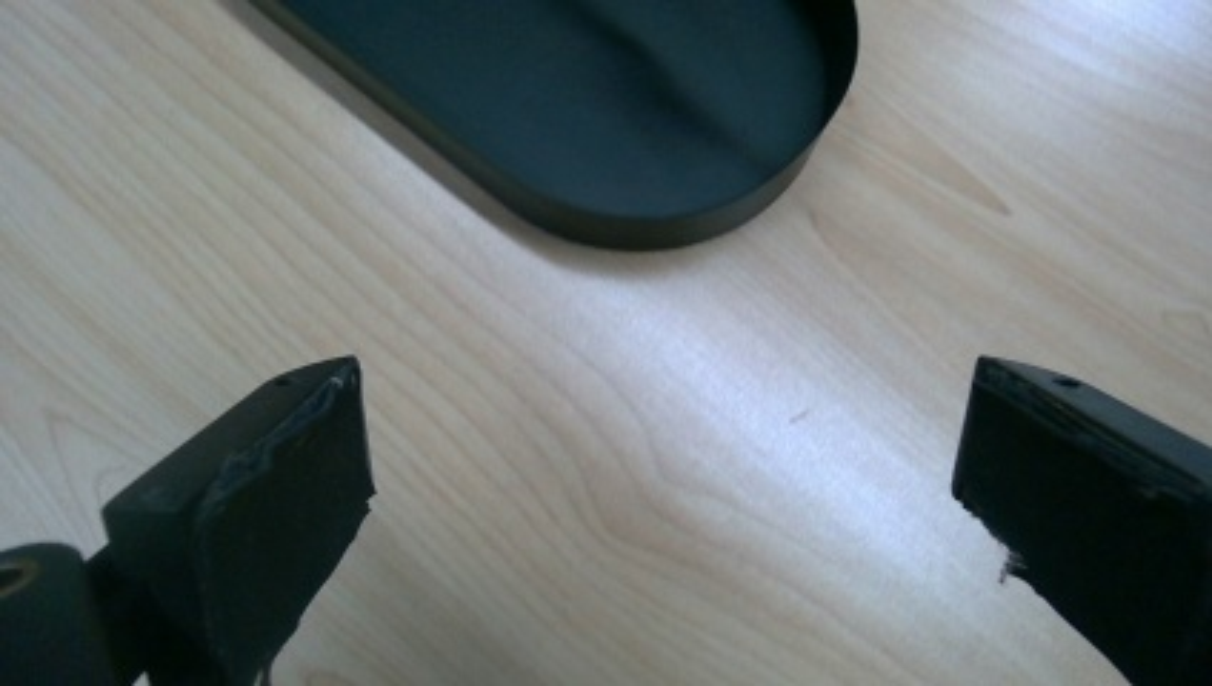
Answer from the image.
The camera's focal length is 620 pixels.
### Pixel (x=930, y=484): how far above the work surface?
0.0 centimeters.

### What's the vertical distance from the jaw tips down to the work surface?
10.4 centimeters.

